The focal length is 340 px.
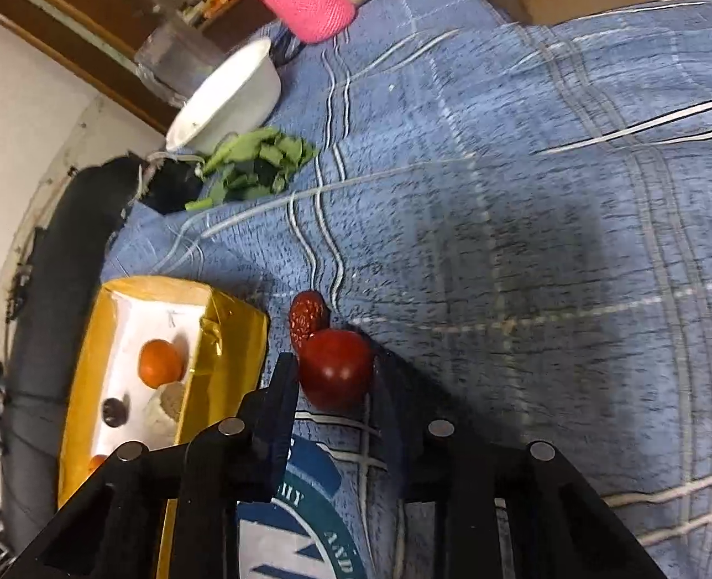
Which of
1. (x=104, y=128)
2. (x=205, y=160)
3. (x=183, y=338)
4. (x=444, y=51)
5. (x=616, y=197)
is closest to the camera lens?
(x=616, y=197)

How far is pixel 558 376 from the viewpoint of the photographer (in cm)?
9.8

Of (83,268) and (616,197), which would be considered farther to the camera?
(83,268)

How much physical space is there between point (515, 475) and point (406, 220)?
102 mm

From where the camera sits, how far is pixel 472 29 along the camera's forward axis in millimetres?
175

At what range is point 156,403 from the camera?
186 mm

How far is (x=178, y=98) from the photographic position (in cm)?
36.6

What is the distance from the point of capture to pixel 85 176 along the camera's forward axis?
829 millimetres

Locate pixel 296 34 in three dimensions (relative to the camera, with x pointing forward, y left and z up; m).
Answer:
(0.297, 0.062, 0.282)

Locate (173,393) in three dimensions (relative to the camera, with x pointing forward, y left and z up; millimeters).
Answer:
(188, 115, -68)

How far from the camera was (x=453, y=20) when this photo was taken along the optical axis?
0.649ft

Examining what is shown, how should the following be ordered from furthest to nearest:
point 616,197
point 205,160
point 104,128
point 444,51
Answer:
point 104,128, point 205,160, point 444,51, point 616,197

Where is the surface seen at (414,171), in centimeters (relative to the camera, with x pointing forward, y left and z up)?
(13.8, -2.5, 5.0)

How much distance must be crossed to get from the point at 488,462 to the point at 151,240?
331 millimetres

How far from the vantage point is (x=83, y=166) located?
0.95m

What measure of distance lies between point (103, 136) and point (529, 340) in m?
1.56

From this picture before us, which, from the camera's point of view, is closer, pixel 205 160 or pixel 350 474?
pixel 350 474

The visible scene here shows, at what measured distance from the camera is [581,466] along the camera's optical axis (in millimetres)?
82

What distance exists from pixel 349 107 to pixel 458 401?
203 millimetres

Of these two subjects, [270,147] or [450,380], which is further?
[270,147]

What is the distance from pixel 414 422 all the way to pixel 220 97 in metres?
0.37

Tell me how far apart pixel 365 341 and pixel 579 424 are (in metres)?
0.08

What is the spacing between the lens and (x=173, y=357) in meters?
0.20
